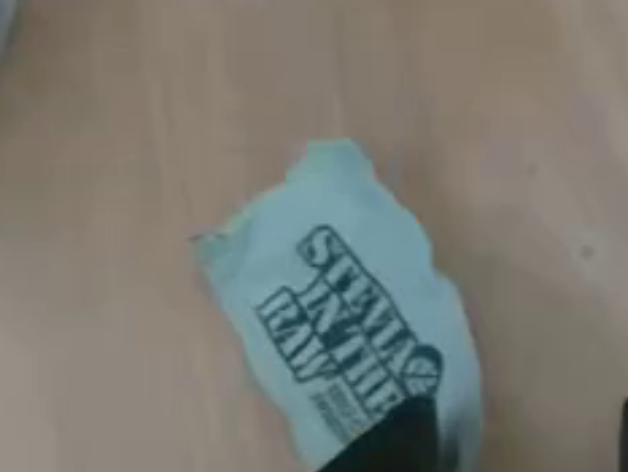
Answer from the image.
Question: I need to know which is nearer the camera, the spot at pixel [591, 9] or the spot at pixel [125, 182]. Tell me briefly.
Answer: The spot at pixel [591, 9].

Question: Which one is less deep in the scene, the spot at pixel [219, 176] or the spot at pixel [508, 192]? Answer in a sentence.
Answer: The closer one is the spot at pixel [508, 192].

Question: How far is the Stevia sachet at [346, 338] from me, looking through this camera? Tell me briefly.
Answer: Somewhere near 127 millimeters.

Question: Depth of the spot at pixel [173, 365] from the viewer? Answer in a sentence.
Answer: I'd say 142 millimeters.

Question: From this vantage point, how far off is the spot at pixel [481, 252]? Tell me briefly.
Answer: Approximately 126 millimeters.

